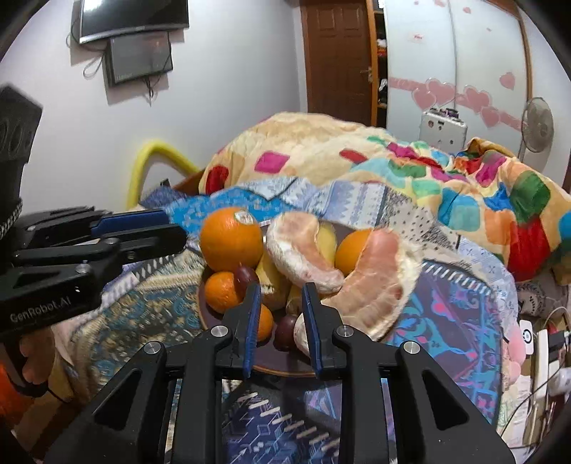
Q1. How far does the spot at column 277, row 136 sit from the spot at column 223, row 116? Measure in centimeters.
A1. 110.3

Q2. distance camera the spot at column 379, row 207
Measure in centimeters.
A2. 36.6

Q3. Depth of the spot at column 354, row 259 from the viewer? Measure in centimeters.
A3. 17.7

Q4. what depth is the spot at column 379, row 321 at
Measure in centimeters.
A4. 13.3

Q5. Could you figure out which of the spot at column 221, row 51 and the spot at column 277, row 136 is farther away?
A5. spot at column 221, row 51

